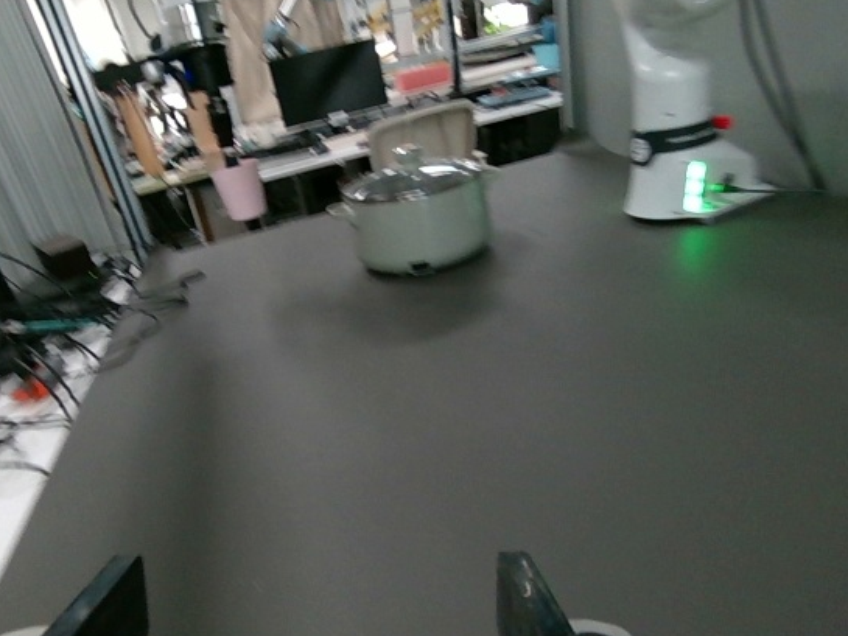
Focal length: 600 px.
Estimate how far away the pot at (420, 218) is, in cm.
103.3
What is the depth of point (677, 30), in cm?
87.2
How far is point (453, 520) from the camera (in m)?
0.501
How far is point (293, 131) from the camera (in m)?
2.945
